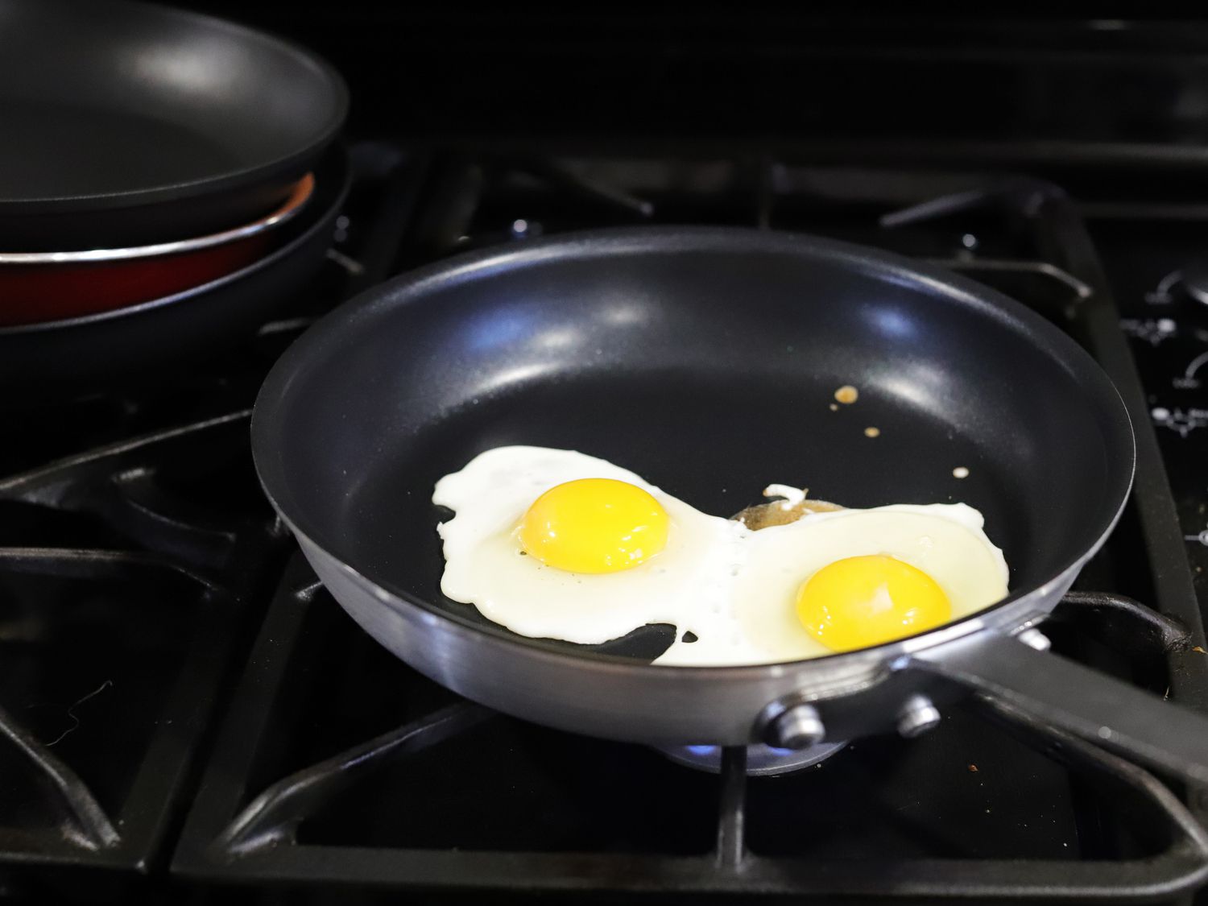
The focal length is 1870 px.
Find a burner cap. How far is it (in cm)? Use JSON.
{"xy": [755, 759], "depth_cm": 49.4}
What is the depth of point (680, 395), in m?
0.622
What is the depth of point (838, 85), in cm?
75.1
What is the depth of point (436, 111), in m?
0.771
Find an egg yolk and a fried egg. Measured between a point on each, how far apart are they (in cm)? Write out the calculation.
Egg yolk: pixel (870, 601), depth ~ 50.0 cm
Fried egg: pixel (698, 562), depth ~ 54.1 cm
Offset in the image plane ~ 4.5 cm
Depth offset = 54.1 - 50.0 = 4.1 cm
Straight-line distance = sqrt(offset in the image plane**2 + depth offset**2) = sqrt(4.5**2 + 4.1**2) = 6.1 cm
